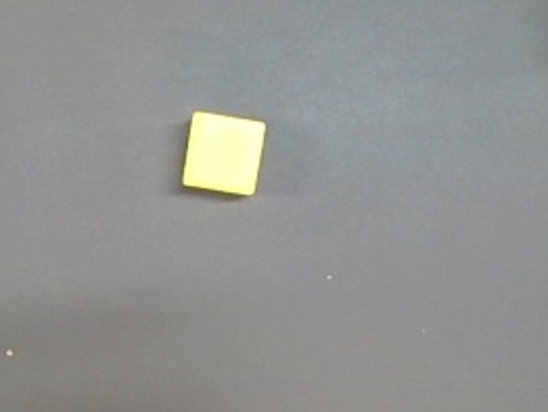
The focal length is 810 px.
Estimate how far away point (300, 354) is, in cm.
61.2
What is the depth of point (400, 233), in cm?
59.9
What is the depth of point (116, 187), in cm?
59.5
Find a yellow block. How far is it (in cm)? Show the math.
Pixel: (222, 145)
Endpoints: (217, 191), (230, 117)
Apparent span = √((230 - 217)² + (191 - 117)²) = 75 px
True span ≈ 5.0 cm
Depth = focal length × true span / apparent span = 810 × 5.0 / 75 = 54.0 cm
